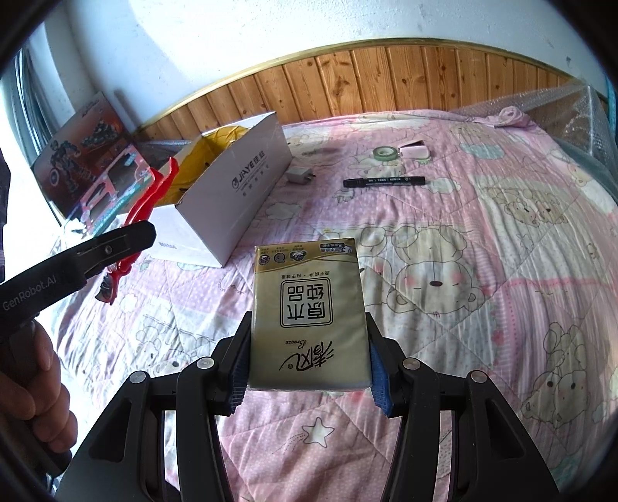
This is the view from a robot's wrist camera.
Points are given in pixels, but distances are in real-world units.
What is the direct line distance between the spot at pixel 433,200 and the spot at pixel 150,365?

47 centimetres

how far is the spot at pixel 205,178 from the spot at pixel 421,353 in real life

32 centimetres

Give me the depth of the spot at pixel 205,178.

28 centimetres

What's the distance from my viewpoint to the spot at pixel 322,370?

9 centimetres

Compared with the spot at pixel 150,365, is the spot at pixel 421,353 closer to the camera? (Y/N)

Y

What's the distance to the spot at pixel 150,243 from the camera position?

13 centimetres

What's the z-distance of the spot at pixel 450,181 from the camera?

32 centimetres

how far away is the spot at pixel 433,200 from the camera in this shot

30 centimetres

